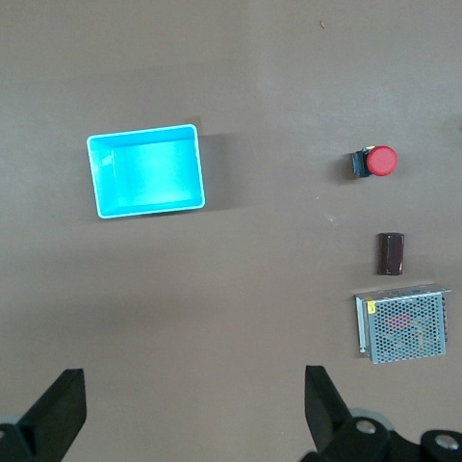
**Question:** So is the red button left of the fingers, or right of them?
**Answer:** right

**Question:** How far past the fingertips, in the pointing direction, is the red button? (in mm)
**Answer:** 324

